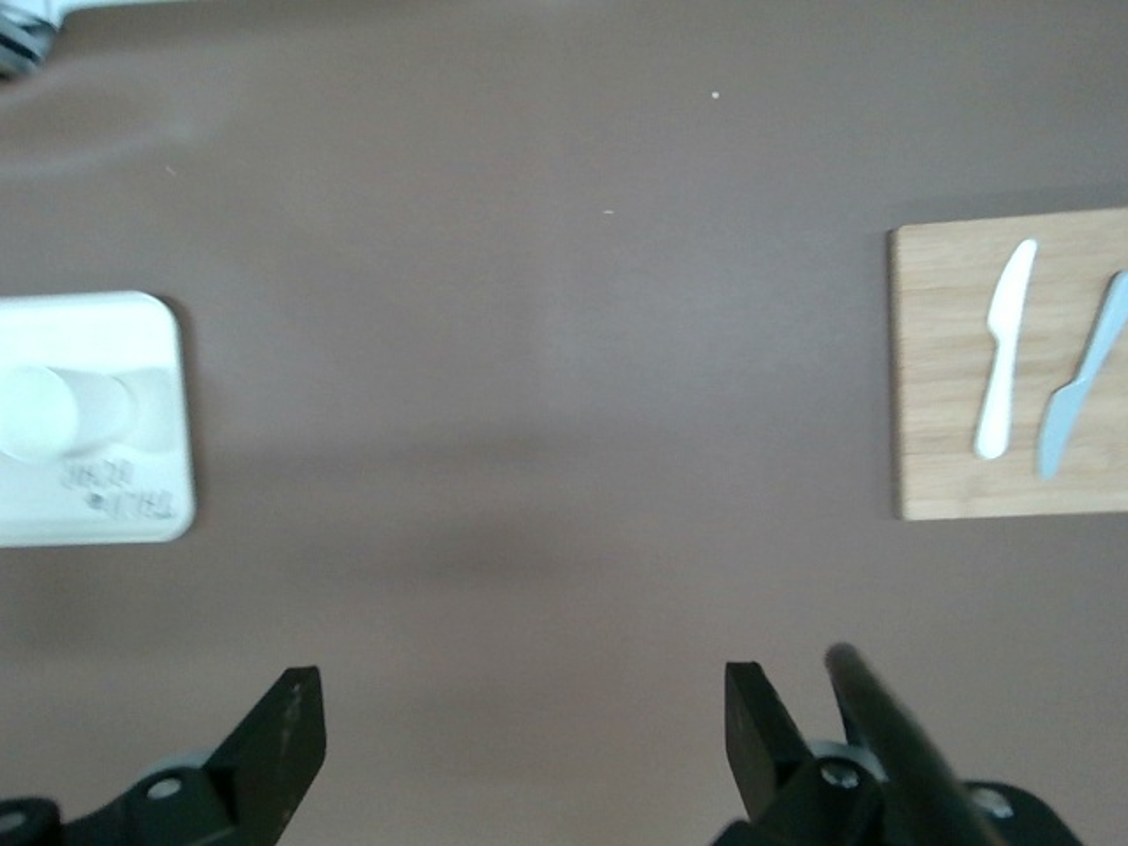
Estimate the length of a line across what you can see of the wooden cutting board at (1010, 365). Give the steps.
Actual span ≈ 24.1 cm
Opposite edges: (1007, 216), (1015, 516)
Span in the image = √((1015 − 1007)² + (516 − 216)²) = 300 px
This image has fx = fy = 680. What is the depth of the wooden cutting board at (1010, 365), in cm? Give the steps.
Depth = focal length × actual span ÷ span in the image = 680 × 24.1 ÷ 300 = 54.6 cm
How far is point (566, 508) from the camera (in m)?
0.590
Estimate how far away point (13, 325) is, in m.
0.611
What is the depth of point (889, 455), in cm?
56.8
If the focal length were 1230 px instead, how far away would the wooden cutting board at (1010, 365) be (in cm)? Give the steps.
Depth = focal length × actual span ÷ span in the image = 1230 × 24.1 ÷ 300 = 98.8 cm
